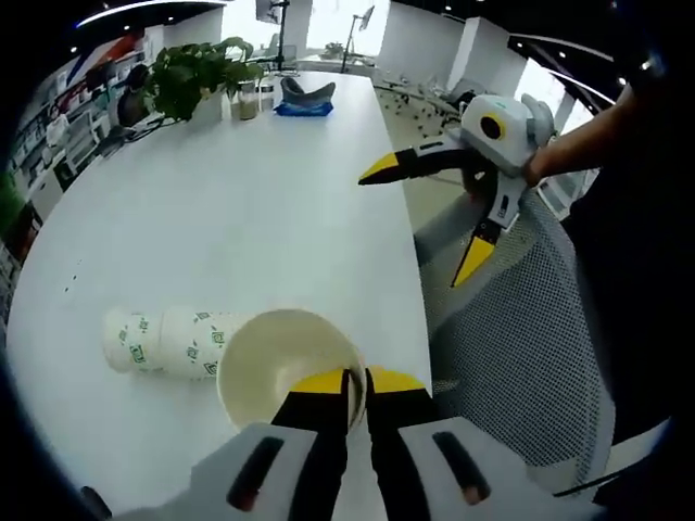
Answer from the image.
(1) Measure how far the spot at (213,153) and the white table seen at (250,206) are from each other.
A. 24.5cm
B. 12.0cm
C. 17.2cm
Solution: A. 24.5cm
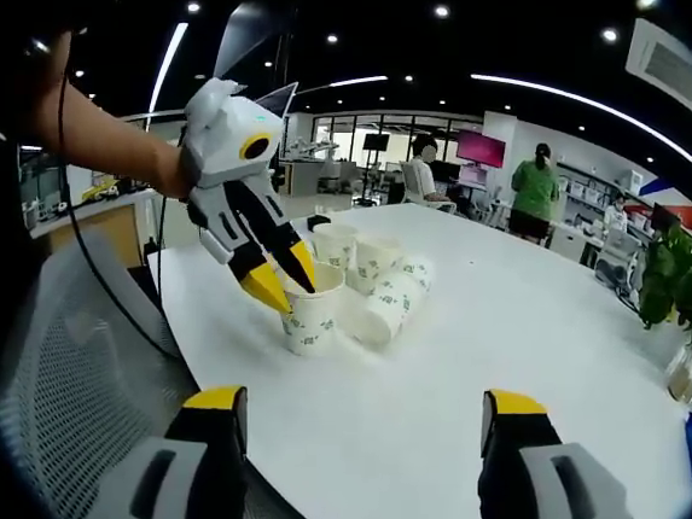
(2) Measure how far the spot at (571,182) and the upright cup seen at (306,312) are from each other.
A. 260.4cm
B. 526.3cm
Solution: B. 526.3cm
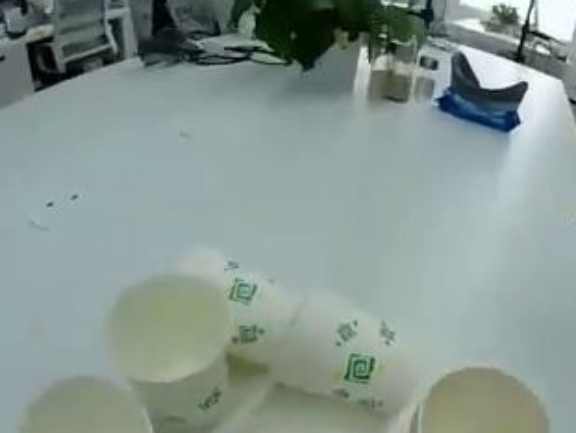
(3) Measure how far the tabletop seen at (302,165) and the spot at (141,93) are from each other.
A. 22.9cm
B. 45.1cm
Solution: B. 45.1cm
